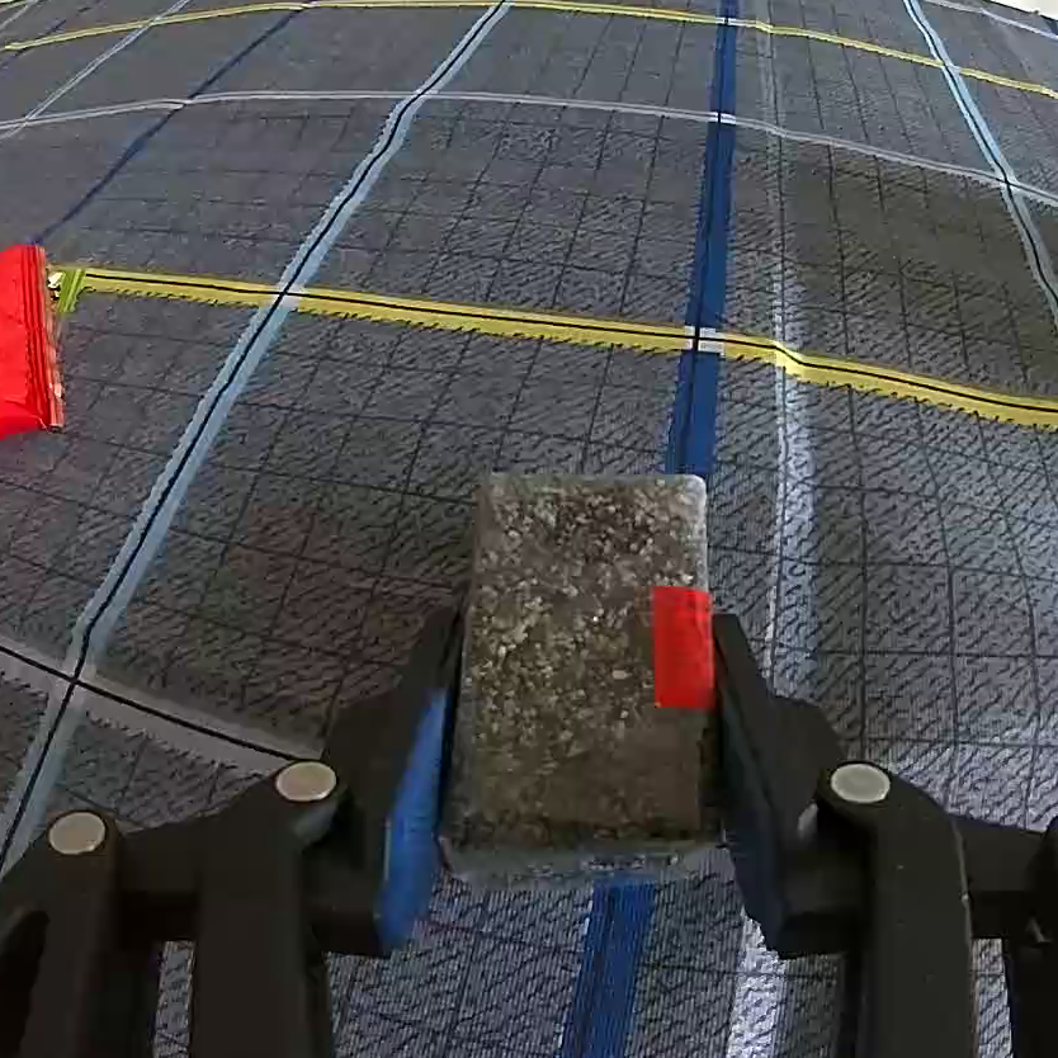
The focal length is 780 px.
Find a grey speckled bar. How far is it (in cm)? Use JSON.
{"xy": [582, 669], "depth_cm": 9.9}
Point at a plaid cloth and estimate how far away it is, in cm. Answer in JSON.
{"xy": [849, 260], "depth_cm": 19.9}
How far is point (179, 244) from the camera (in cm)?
20.3
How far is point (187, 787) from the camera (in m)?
0.11
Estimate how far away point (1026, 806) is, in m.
0.10
